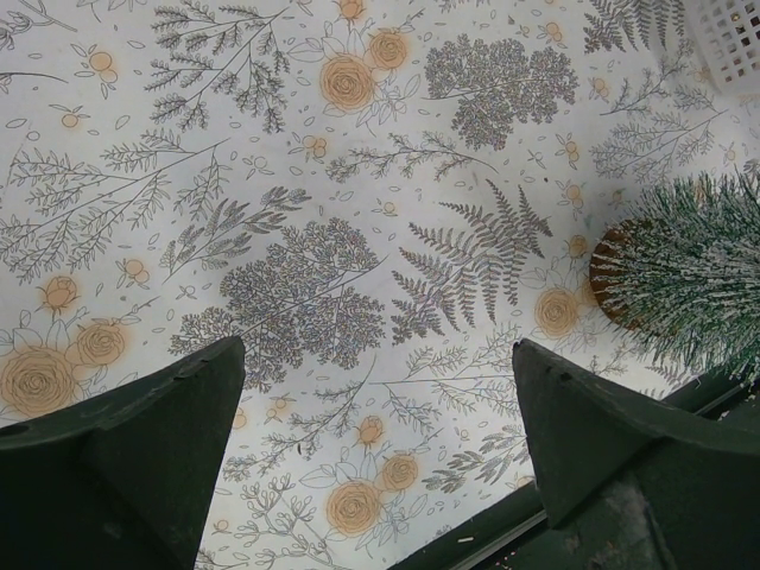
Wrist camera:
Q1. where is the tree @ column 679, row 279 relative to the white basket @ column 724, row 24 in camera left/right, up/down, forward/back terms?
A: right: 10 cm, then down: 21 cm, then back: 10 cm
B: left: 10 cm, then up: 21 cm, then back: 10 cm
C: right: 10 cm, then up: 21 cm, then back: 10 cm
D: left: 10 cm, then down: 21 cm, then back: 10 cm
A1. D

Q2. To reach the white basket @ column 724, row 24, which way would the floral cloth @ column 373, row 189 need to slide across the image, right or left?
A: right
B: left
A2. A

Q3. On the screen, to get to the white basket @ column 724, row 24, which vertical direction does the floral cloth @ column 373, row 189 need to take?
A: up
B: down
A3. A

